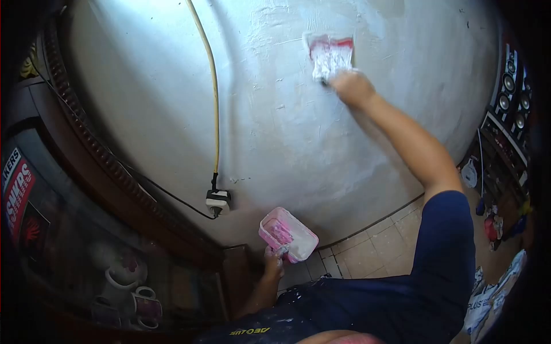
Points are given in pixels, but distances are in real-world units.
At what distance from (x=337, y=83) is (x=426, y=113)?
615mm

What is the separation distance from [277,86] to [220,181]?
31.4 centimetres

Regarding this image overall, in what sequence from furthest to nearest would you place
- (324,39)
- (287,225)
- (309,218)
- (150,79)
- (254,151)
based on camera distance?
(309,218) > (287,225) > (254,151) > (324,39) > (150,79)

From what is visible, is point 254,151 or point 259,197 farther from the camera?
point 259,197

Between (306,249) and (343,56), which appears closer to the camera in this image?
(343,56)

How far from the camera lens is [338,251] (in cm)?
133.6

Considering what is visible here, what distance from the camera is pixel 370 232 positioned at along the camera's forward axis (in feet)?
4.459

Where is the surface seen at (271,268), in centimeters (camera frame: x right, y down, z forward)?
(-0.6, 28.8, 44.4)

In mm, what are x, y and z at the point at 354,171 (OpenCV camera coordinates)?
(327, 17, 661)

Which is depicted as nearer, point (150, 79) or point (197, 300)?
point (150, 79)

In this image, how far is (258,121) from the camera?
40.7 cm

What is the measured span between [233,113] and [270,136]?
115mm

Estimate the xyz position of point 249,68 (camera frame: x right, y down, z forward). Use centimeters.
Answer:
(-4.9, -20.1, 31.5)

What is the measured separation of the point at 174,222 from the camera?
475 millimetres

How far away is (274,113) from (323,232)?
0.899 m

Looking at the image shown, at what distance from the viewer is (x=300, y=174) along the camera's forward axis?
0.578 m

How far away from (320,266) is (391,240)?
72.8 centimetres

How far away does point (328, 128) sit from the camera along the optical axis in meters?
0.472

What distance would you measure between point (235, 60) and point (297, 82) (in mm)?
144

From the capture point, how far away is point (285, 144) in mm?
474

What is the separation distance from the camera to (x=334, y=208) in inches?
33.66

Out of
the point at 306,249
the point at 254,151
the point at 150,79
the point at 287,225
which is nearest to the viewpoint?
the point at 150,79

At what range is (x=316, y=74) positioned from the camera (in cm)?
33.5
